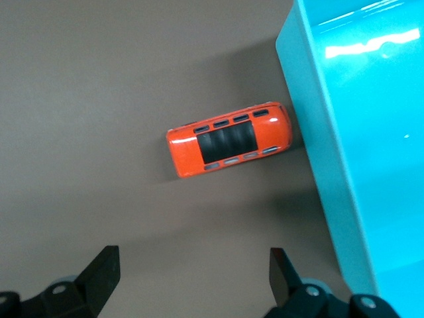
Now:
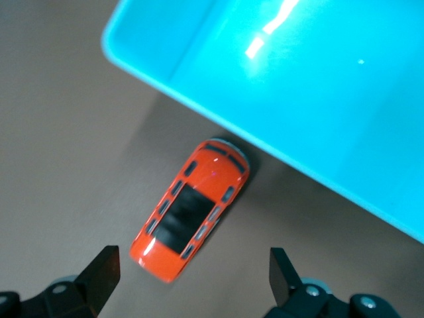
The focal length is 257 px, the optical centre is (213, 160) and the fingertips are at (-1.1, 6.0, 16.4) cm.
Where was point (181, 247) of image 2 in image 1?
[210, 160]
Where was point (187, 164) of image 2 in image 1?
[258, 108]
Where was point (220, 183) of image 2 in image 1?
[271, 139]
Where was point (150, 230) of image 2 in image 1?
[198, 132]
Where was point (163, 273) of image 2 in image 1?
[181, 165]
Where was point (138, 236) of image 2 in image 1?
[182, 128]
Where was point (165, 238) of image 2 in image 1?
[205, 145]
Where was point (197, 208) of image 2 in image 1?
[245, 143]
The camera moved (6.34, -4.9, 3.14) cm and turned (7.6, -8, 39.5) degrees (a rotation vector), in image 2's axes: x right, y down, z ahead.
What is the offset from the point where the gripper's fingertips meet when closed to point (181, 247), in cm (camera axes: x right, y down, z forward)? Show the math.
In image 1: (210, 160)
Lens distortion: small
With the camera's turn undone = (210, 160) rotated by (-7.6, 8, -39.5) degrees = (256, 182)
Parallax in x = 256 - 181 = 75 px
Pixels from centre = 256 - 213 = 43 px
Depth = (focal length × move right - pixels from centre × move ahead) / parallax = (257 × 6.34 - 43 × 3.14) / 75 = (1629.38 - 135.02) / 75 = 1494.36 / 75 = 19.9 cm
Right of the camera = (x - centre x) × depth / focal length = (181 - 213) × 19.9 / 257 = -2.5 cm
Down from the camera = (y - centre y) × depth / focal length = (247 - 160) × 19.9 / 257 = 6.7 cm
From the fingertips = (right, down, depth) - fingertips = (-2.5, 6.7, 19.9) - (-1.1, 6.0, 16.4) = (-1.4, 0.7, 3.5) cm
Between the fingers? no
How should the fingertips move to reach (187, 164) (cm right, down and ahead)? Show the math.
In image 1: (258, 108)
Lens distortion: small
With the camera's turn undone = (258, 108) rotated by (-7.6, 8, -39.5) degrees = (259, 111)
Parallax in x = 259 - 187 = 72 px
Pixels from centre = 259 - 213 = 46 px
Depth = (focal length × move right - pixels from centre × move ahead) / parallax = (257 × 6.34 - 46 × 3.14) / 72 = (1629.38 - 144.44) / 72 = 1484.94 / 72 = 20.6 cm
Right of the camera = (x - centre x) × depth / focal length = (187 - 213) × 20.6 / 257 = -2.1 cm
Down from the camera = (y - centre y) × depth / focal length = (164 - 160) × 20.6 / 257 = 0.3 cm
From the fingertips = (right, down, depth) - fingertips = (-2.1, 0.3, 20.6) - (-1.1, 6.0, 16.4) = (-1.0, -5.7, 4.2) cm
Between the fingers? no
